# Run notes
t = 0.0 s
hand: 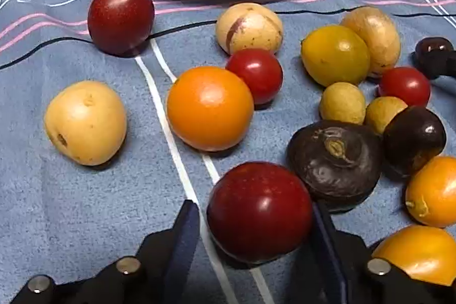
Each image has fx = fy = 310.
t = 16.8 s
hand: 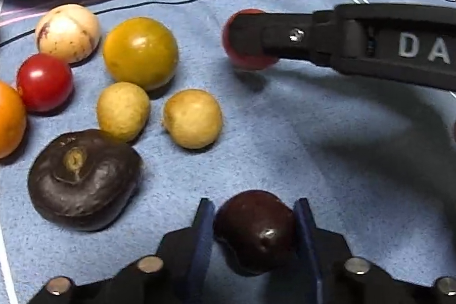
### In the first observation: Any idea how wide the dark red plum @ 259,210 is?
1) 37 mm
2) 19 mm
1)

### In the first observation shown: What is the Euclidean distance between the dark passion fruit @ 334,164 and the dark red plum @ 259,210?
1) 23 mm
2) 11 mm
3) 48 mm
3)

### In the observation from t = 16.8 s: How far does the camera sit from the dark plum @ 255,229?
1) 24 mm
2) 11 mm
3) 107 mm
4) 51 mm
3)

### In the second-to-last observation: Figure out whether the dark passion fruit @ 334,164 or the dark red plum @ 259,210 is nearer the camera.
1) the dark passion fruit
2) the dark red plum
2)

